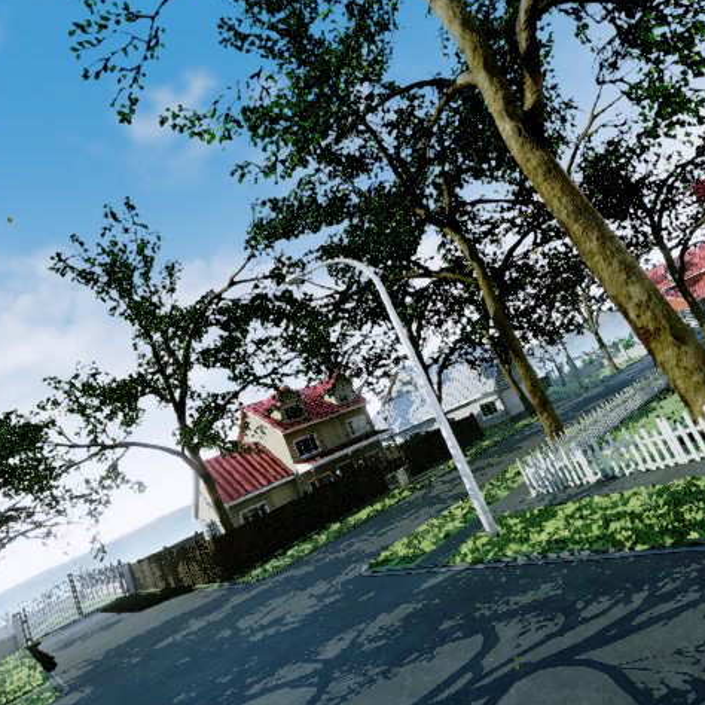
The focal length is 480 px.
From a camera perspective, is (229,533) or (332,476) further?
(332,476)

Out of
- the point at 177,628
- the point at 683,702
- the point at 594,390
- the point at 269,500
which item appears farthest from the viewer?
the point at 594,390

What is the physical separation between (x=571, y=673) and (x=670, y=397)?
55.2 feet

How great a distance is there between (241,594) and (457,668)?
14.7 metres

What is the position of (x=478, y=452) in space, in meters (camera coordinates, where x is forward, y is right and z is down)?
(31.17, 8.27, 6.57)

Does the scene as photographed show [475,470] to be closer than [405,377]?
Yes

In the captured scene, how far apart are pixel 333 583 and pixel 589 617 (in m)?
9.49

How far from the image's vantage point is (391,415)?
53686 millimetres

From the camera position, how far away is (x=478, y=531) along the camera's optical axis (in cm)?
1325

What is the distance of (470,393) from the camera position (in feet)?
141

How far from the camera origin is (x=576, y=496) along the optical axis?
12.1 metres

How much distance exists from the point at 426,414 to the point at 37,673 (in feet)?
113

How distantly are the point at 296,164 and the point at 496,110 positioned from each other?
1095 centimetres

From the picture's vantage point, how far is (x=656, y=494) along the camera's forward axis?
9.89 m

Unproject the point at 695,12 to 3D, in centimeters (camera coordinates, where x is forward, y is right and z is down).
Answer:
(1479, 1108, -1097)

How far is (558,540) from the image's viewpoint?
1001 cm

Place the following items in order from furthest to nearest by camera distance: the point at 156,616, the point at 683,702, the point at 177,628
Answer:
the point at 156,616, the point at 177,628, the point at 683,702

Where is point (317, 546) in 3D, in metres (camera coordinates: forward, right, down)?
(22.77, -1.62, 9.15)

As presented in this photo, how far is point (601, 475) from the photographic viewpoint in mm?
12429

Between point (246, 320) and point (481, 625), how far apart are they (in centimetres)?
2348

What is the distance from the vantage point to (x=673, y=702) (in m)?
4.66

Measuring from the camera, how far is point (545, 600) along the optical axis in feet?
25.7

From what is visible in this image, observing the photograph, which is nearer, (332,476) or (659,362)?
(659,362)
